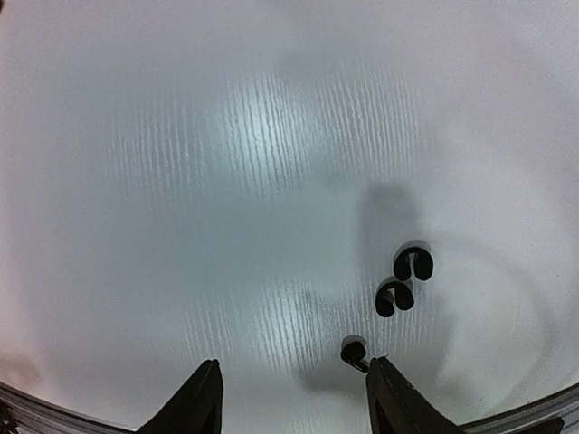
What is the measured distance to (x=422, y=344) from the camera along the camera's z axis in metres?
0.204

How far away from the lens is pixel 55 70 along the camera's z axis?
202 millimetres

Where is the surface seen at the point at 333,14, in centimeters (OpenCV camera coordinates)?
(2.9, -13.9, 17.9)

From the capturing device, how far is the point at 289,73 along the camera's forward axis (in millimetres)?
188

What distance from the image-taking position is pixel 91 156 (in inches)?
8.21

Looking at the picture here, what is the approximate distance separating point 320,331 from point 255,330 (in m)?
0.047

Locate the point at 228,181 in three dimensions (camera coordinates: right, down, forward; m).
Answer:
(-0.041, -0.023, 0.201)

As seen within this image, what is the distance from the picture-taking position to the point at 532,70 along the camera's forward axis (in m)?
0.168

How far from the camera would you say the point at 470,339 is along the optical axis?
0.656 ft

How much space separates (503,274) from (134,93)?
30.9cm

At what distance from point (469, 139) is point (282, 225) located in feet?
0.462

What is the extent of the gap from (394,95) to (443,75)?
41 mm

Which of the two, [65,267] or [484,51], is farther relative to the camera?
[65,267]

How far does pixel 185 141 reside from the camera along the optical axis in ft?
0.656

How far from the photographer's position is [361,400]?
0.705 feet

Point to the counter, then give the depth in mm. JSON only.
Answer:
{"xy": [181, 181], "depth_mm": 204}

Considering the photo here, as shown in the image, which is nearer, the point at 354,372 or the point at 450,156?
the point at 450,156
